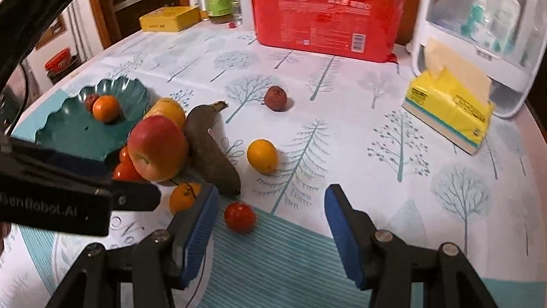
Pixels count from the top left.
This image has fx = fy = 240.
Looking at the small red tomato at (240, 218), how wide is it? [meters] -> 0.028 meters.
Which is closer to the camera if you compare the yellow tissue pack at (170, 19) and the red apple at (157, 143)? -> The red apple.
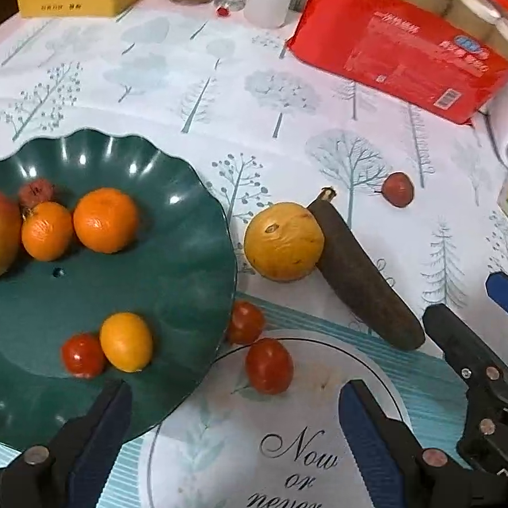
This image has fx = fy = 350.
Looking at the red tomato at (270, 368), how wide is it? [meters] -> 0.030 meters.
